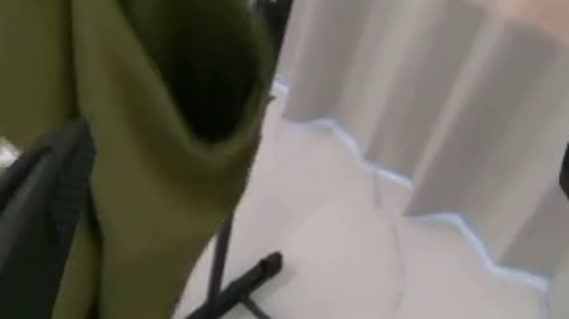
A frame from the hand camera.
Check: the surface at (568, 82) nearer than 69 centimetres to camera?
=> Nope
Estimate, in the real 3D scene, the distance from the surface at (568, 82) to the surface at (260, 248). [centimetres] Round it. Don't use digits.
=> Seventy-two centimetres
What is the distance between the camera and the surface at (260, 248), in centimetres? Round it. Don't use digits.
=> One hundred forty centimetres
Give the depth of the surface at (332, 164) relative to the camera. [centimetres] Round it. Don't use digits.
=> One hundred sixty centimetres
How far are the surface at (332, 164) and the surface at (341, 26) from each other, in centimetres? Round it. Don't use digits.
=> Thirty-five centimetres
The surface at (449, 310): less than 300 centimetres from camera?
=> Yep
